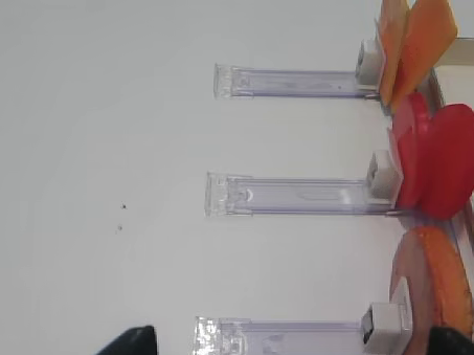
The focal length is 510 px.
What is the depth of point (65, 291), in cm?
34.8
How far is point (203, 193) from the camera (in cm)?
40.3
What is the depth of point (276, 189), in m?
0.41
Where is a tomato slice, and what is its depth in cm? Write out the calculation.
Location: (453, 146)
Edge pixels: (446, 218), (456, 104)
Size in pixels = √((456 − 446)² + (218 − 104)²) = 114 px
Real size ≈ 7.9 cm
Depth = focal length × real size ÷ size in pixels = 510 × 7.9 ÷ 114 = 35.3 cm
